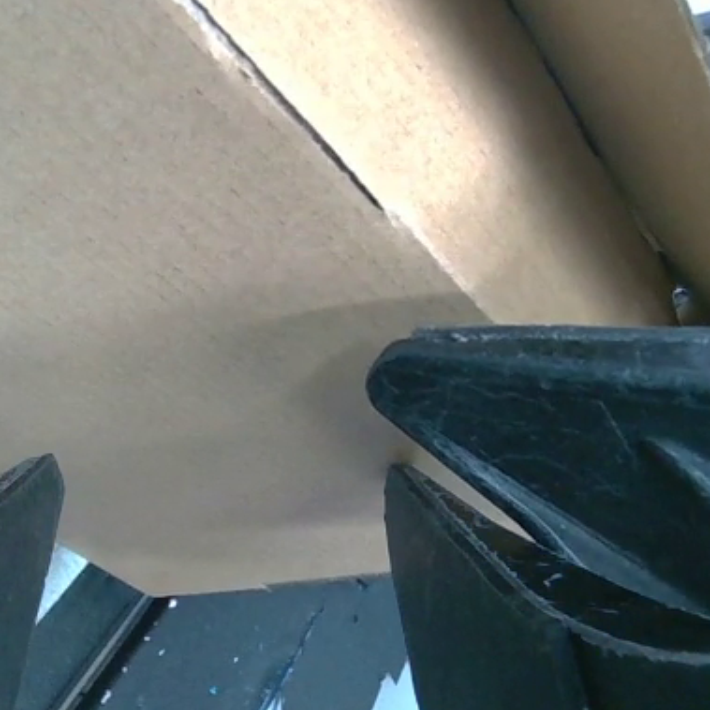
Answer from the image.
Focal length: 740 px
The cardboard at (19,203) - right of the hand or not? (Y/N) N
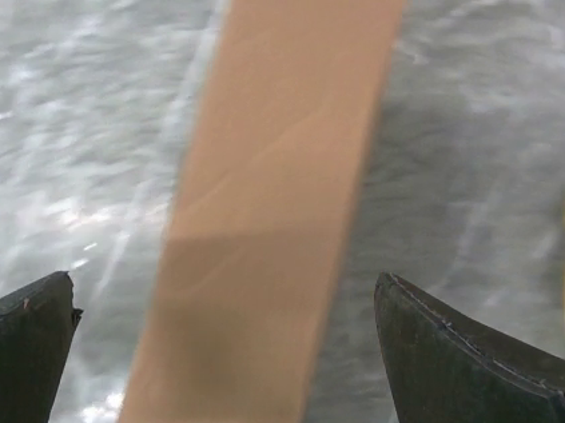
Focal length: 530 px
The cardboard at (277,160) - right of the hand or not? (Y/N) Y
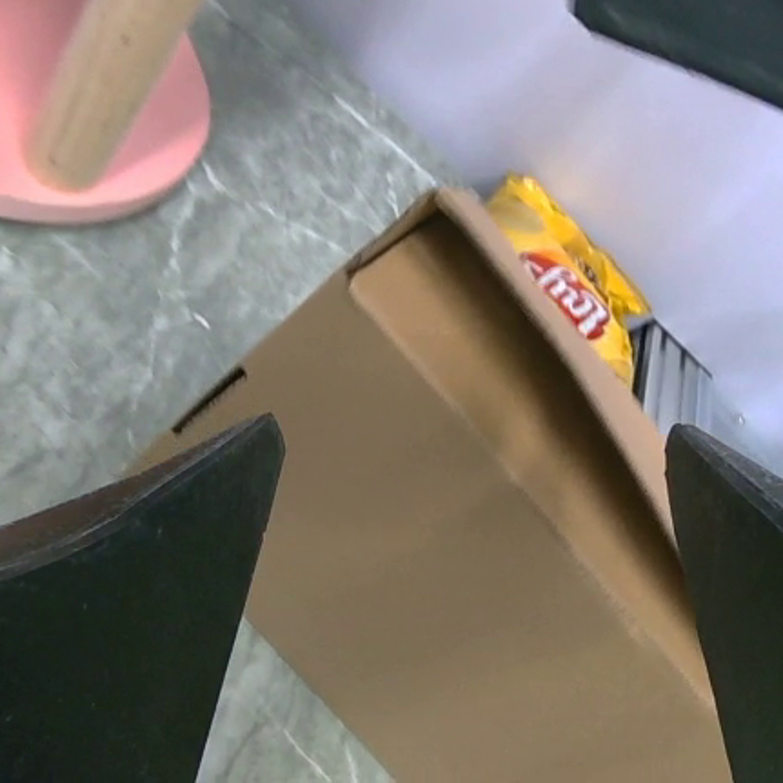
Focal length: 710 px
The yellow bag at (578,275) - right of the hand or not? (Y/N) Y
